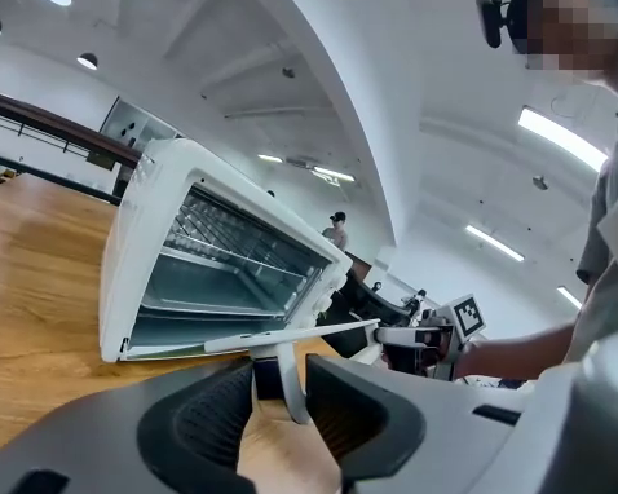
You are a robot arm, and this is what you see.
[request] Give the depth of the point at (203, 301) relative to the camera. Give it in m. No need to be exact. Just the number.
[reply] 0.3
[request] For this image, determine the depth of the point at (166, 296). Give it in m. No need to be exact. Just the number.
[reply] 0.2
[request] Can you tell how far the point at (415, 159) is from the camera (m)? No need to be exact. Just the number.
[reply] 3.2
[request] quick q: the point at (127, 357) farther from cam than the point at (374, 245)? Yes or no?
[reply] no
